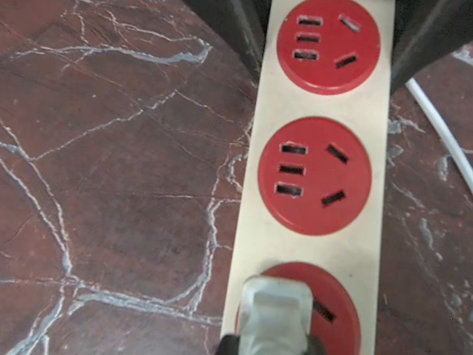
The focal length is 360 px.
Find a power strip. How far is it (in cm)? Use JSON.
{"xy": [268, 244], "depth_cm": 11.0}
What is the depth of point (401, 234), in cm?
14.4
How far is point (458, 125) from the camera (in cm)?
15.4
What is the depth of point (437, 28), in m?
0.095
